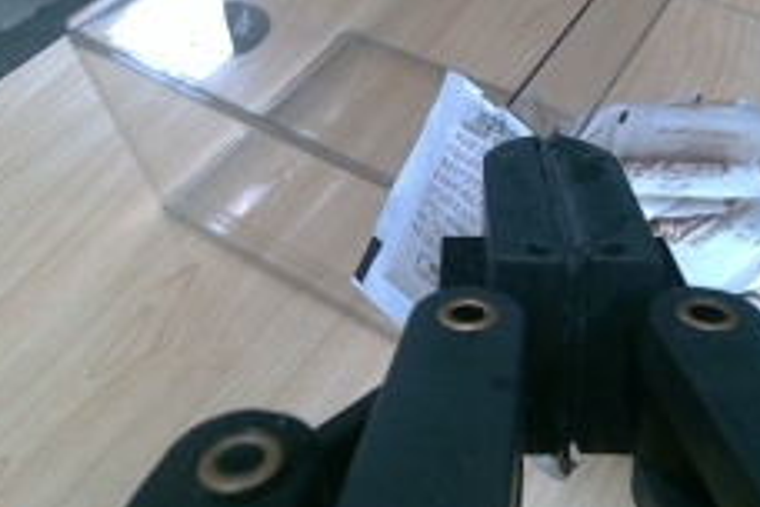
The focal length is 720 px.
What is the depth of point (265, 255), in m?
0.31
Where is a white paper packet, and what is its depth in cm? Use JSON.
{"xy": [441, 195], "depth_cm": 13.8}
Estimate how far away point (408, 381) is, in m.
0.06
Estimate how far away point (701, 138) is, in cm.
28.9
